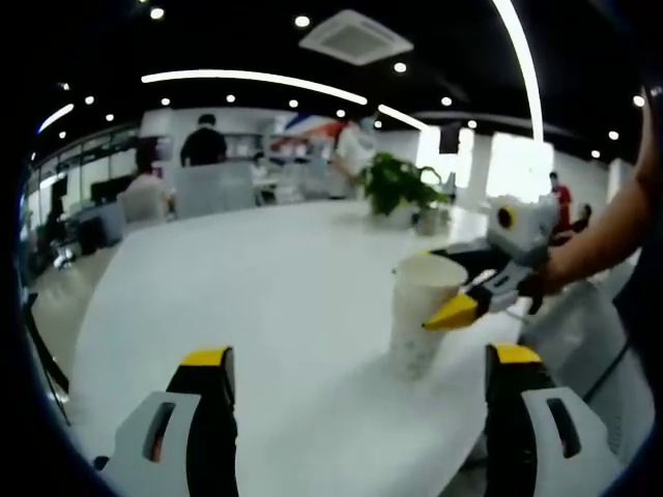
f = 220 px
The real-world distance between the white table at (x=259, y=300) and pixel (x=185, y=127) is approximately five thousand one hundred seventy-seven millimetres.
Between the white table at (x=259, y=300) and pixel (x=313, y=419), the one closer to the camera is pixel (x=313, y=419).
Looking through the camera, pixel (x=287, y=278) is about four hundred forty-one millimetres away.
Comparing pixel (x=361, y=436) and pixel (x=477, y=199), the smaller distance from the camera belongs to pixel (x=361, y=436).
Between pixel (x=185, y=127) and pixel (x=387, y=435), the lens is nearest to pixel (x=387, y=435).
